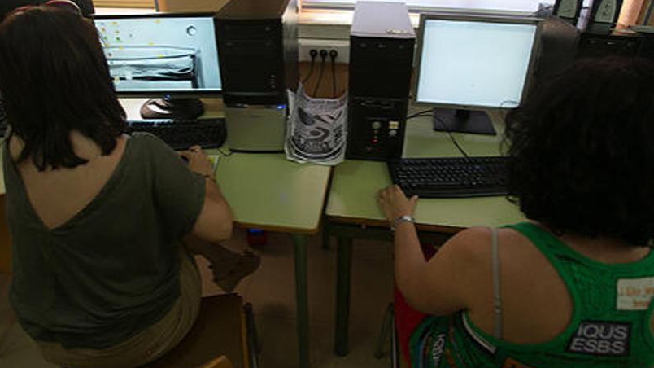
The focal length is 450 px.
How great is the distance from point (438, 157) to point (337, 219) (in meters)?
0.42

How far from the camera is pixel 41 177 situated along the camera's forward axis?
86 centimetres

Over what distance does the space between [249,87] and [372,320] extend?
1039 mm

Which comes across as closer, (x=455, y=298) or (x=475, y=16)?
(x=455, y=298)

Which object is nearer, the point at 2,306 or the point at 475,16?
the point at 475,16

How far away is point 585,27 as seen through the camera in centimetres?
139

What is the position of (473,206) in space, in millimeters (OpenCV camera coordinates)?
(404, 62, 1247)

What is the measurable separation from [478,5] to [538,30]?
2.45 feet

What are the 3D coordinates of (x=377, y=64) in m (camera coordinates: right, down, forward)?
(0.14, -0.33, 1.27)

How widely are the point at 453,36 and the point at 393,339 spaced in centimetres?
95

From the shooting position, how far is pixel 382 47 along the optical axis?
1.24 metres

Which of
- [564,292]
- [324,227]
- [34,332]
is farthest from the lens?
[324,227]

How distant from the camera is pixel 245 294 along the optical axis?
6.31 ft

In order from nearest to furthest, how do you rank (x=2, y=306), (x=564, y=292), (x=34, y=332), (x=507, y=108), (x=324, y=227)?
(x=564, y=292)
(x=34, y=332)
(x=324, y=227)
(x=507, y=108)
(x=2, y=306)

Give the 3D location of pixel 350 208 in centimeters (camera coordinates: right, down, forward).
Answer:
(7, 7, 123)

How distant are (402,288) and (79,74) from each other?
0.74 m

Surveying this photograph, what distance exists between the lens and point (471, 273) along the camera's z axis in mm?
743

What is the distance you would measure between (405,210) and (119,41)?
1126mm

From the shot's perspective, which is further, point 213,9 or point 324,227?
point 213,9

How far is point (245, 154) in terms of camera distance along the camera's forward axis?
4.79 ft

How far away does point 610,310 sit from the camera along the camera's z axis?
68cm

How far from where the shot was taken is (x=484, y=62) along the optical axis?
1490mm

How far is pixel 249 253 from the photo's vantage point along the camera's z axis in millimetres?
1444
